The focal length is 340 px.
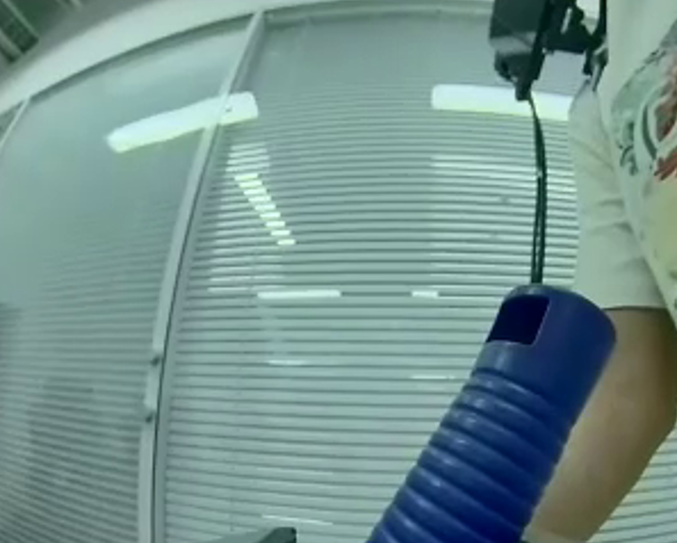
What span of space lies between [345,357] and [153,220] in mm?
626

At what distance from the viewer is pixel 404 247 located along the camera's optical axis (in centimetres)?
72.7

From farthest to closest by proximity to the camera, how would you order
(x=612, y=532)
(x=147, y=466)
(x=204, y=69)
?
(x=204, y=69), (x=147, y=466), (x=612, y=532)

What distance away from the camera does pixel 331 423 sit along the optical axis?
605 mm

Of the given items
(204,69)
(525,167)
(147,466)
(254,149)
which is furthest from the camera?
(204,69)

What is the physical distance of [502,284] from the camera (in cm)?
65.7

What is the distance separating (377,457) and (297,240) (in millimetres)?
488

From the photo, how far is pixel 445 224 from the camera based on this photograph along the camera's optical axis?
733 millimetres

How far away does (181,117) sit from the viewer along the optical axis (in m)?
1.047

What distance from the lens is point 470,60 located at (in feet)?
3.094

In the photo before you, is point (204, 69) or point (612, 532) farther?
point (204, 69)

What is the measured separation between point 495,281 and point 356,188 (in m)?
0.375

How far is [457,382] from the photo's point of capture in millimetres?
594

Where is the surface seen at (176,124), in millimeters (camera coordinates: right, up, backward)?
(-491, 464, -1036)

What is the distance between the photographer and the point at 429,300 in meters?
0.670

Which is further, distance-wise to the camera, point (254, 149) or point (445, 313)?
point (254, 149)

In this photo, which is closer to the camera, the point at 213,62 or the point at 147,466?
the point at 147,466

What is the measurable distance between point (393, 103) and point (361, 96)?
0.300ft

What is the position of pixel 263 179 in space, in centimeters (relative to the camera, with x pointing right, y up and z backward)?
(-18.6, 23.2, -87.7)

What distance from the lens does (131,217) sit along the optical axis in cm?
90.6

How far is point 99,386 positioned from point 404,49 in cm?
123.1

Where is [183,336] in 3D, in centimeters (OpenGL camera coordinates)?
(-35.0, -13.3, -74.2)

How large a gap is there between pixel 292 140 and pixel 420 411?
0.733 meters
